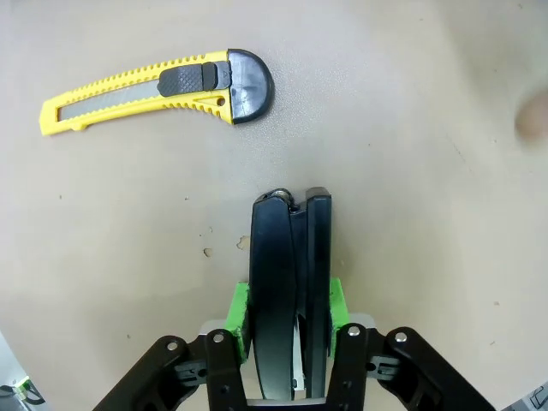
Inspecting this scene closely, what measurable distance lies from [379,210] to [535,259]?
12.4cm

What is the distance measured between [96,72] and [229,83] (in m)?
0.09

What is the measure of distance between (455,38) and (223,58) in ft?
0.42

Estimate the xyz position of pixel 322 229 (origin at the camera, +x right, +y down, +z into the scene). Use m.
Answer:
(0.020, 0.007, 0.125)

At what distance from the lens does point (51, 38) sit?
0.15 metres

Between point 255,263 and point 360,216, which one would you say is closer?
point 255,263

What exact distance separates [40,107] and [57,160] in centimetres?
4.2

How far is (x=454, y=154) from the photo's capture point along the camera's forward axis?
0.14 m

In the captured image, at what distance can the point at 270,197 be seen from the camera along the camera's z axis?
12.9cm

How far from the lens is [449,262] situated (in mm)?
156

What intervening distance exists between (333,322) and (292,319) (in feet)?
0.08

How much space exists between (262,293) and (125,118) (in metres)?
0.12

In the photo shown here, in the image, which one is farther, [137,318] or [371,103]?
[137,318]

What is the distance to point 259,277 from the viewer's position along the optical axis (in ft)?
0.43

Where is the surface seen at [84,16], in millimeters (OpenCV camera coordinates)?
(-123, -127, 144)

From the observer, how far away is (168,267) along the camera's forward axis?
16.9 centimetres

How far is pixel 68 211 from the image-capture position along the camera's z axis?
0.555 ft

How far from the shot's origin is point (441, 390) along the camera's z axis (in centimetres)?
6.8

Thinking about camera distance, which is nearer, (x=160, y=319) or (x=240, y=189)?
(x=240, y=189)

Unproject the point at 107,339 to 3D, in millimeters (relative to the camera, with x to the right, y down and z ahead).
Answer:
(-119, 91, 186)

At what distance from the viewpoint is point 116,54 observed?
0.15m
